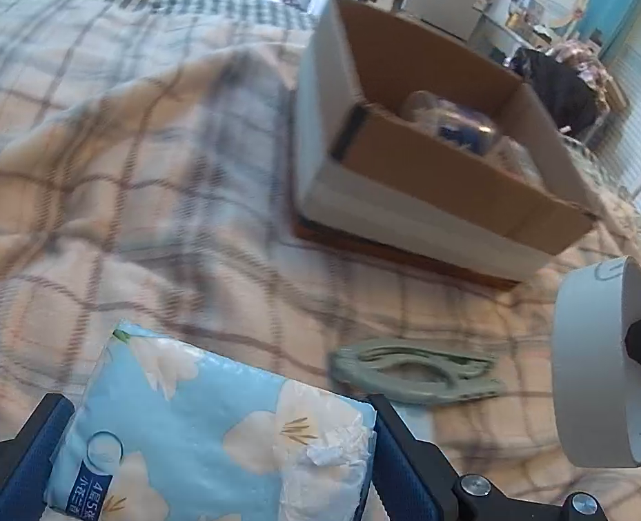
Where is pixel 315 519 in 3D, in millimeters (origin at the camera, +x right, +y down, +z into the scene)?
(2, 57, 82)

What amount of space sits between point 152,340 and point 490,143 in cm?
35.9

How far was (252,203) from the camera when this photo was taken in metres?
0.268

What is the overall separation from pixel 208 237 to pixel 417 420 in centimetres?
15.7

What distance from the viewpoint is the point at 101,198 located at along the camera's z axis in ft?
0.732

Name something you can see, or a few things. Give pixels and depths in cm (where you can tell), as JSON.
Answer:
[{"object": "blue flowered tissue pack", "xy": [216, 457], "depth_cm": 8.5}, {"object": "grey folding hanger", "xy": [417, 371]}]

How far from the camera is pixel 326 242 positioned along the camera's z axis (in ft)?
0.954

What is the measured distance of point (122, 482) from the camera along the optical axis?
7.6 centimetres

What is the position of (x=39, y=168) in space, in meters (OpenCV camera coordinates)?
(-0.159, -0.057, 0.204)

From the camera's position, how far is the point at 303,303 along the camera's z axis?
250 millimetres

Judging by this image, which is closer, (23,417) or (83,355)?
(23,417)

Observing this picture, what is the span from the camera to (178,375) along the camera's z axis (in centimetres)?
9.3

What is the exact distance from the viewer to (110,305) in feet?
0.613

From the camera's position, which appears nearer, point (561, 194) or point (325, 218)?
point (325, 218)

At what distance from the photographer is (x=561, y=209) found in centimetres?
25.8

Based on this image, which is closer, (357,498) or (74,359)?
(357,498)

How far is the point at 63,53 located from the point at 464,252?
34.6 cm

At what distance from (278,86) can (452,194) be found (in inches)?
7.78
